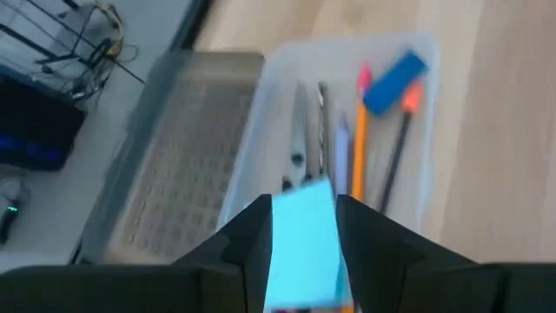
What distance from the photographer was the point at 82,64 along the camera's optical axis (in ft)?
7.66

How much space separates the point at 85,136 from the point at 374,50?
231.0 cm

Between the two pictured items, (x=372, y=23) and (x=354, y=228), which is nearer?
(x=354, y=228)

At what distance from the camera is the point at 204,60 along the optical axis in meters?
0.30

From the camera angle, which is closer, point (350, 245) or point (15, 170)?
point (350, 245)

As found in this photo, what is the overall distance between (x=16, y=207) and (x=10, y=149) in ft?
1.67

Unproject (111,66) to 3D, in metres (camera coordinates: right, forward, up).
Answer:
(-1.325, 2.191, 0.729)

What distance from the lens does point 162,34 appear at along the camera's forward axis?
2.06 meters

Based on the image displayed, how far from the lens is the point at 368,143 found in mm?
216

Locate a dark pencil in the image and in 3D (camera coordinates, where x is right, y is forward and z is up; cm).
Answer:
(399,152), at (8.6, 20.2, 0.5)

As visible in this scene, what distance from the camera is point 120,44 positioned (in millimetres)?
2253

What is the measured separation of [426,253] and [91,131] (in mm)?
2396

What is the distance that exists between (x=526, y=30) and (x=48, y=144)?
2500mm

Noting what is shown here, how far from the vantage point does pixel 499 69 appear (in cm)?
20.0

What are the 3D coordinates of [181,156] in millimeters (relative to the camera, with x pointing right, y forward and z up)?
(-101, 288, 2)

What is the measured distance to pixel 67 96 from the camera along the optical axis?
2236 millimetres

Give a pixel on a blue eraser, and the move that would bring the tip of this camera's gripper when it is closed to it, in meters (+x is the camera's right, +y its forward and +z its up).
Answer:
[395,71], offset (0.076, 0.098, 0.084)

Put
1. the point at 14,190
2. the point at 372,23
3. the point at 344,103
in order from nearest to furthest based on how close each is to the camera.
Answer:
the point at 344,103 < the point at 372,23 < the point at 14,190

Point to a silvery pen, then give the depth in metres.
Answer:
(321, 130), 0.232 metres

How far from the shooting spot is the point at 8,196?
2.04 metres
